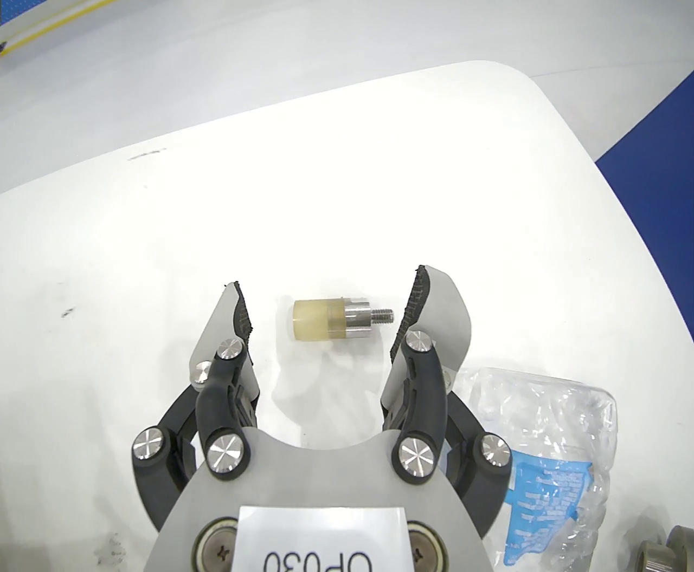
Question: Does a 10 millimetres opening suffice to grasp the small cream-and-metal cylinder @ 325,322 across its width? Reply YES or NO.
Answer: NO

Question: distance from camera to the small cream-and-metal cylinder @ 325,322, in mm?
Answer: ~153 millimetres

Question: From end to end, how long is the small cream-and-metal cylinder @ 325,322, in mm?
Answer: ~62 millimetres

